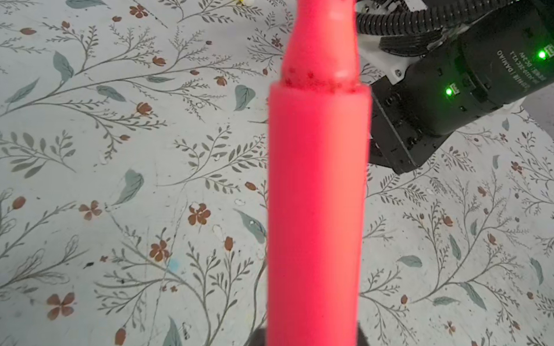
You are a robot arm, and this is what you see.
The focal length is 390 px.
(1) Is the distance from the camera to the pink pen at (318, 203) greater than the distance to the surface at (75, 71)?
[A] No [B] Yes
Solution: A
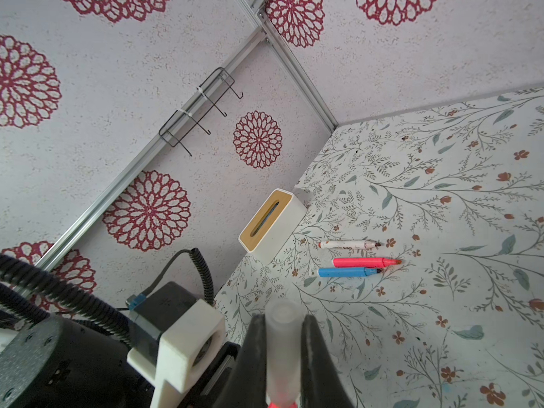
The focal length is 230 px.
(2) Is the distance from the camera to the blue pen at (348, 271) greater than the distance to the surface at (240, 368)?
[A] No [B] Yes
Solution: B
